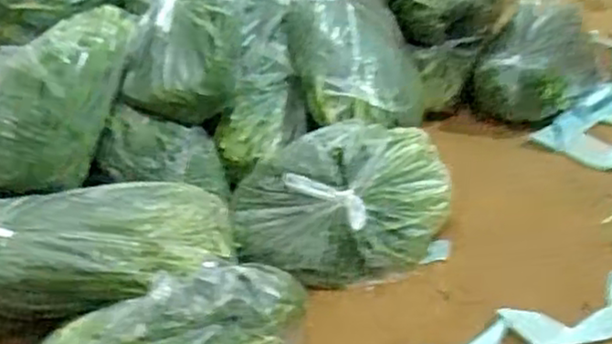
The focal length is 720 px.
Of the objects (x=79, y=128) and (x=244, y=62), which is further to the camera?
(x=244, y=62)

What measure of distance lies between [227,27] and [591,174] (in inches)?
30.07

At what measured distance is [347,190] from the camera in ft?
4.058

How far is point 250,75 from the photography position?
1.456m

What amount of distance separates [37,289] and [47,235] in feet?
0.278

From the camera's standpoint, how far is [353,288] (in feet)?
3.999

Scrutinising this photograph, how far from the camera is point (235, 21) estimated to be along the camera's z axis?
4.683 ft

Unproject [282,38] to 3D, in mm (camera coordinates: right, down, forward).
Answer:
(-47, -274, 1499)

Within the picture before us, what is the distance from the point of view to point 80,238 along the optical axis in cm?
114.7

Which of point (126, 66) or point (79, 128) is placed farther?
point (126, 66)

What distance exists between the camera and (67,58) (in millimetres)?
1259

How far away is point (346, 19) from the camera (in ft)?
4.923

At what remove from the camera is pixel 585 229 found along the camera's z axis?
1249mm

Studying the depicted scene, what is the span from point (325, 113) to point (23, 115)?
52.9 cm

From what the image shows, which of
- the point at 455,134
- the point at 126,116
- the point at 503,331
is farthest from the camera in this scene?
the point at 455,134

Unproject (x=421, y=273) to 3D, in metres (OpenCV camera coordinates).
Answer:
(0.199, 0.174, 1.221)

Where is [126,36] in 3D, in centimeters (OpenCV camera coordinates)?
(-33.7, -25.6, 138.8)

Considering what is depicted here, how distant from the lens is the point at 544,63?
4.843ft

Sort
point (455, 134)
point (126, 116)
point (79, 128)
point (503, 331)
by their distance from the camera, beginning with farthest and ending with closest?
point (455, 134) > point (126, 116) > point (79, 128) > point (503, 331)

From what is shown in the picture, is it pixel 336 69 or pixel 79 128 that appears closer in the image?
pixel 79 128

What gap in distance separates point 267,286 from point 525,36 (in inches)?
34.97

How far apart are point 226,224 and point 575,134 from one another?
775 mm

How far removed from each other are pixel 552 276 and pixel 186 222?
60.1 cm
